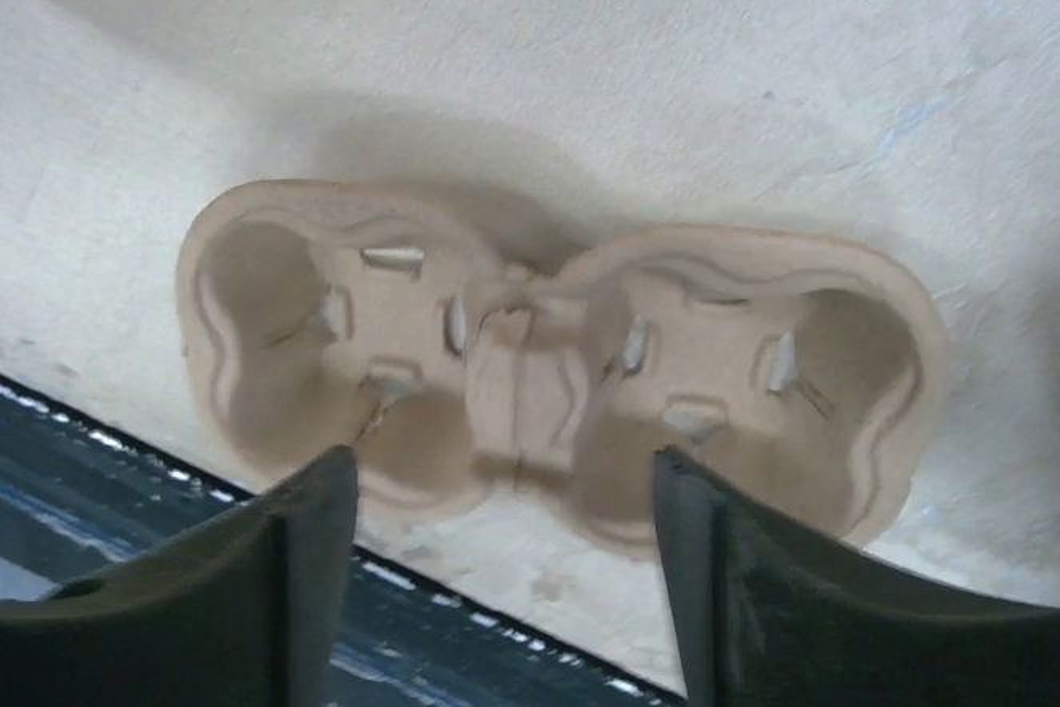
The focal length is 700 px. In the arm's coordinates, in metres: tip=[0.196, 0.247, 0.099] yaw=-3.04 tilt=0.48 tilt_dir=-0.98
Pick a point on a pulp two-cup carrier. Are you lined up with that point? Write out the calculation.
Pulp two-cup carrier: pixel (558, 376)
Where the gripper would land: (540, 379)
Error right in the picture ≈ 0.005 m
Error up in the picture ≈ 0.000 m
Picture right, in the arm's axes = (cos(yaw), sin(yaw)) = (cos(-3.04), sin(-3.04)) = (-0.995, -0.101)
Picture up, in the arm's axes = (-sin(yaw), cos(yaw)) = (0.101, -0.995)
Move = error right × picture right + error up × picture up = 0.005 × (-0.995, -0.101) + 0.000 × (0.101, -0.995) = (-0.005, -0.001) m
Goal = tip + move = (0.196, 0.247) + (-0.005, -0.001) = (0.191, 0.246) m
Length of the move = √((-0.005)² + (-0.001)²) = 0.005 m
Lined up (within 0.02 m)? 0.005 < 0.02, so yes
